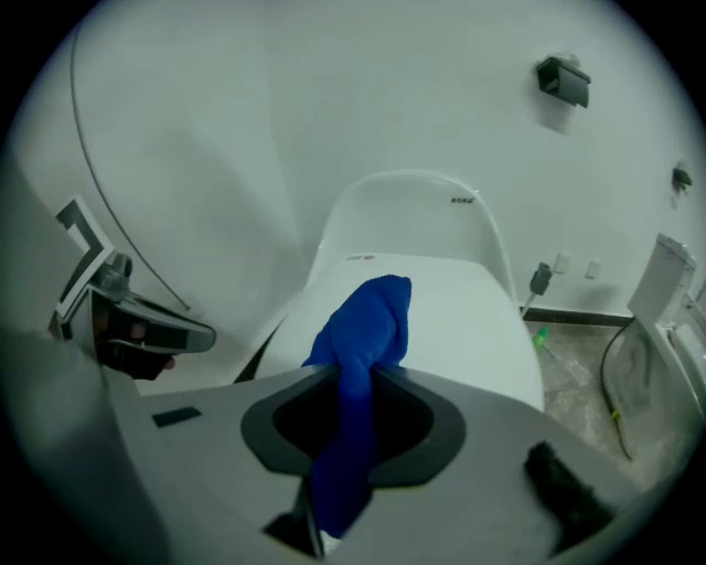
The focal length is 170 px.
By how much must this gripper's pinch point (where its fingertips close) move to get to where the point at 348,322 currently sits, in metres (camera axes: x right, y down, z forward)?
(0.003, -0.025, 0.003)

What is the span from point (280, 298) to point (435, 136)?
3.009 feet

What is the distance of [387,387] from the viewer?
0.078 metres

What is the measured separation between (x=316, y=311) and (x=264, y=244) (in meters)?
0.542

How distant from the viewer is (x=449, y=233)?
0.326 metres

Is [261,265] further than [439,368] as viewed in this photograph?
Yes

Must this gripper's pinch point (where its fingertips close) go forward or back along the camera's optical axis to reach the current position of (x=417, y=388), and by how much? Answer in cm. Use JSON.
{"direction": "back", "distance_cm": 4.2}

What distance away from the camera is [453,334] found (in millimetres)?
189

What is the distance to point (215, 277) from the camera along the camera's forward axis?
1.519 feet

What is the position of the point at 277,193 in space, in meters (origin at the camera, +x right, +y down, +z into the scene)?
(-0.347, -0.398, 0.660)

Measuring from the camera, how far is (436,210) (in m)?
0.326

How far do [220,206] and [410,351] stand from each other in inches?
26.16

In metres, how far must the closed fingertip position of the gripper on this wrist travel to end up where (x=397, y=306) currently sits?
0.052

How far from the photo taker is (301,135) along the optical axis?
0.535 m

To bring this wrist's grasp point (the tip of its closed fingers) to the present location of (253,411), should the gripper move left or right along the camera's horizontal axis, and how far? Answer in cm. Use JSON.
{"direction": "left", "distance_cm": 2.9}

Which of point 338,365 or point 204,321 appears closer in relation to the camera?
point 338,365

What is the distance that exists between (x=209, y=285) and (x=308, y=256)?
0.517 m

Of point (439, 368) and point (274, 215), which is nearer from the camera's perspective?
point (439, 368)

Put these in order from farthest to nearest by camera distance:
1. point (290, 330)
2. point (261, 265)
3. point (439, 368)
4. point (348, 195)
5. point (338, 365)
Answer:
point (261, 265)
point (348, 195)
point (290, 330)
point (439, 368)
point (338, 365)

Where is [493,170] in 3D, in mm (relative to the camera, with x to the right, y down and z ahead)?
(476, -381, 405)

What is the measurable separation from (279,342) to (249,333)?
0.523 m

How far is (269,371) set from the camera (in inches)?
7.23

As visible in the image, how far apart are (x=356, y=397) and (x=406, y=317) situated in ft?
0.205

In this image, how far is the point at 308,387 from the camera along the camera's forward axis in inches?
2.65

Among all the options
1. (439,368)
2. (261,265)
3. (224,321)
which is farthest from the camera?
(261,265)

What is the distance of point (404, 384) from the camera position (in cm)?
7.0

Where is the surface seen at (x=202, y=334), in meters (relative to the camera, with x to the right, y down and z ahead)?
(-0.157, 0.055, 0.132)
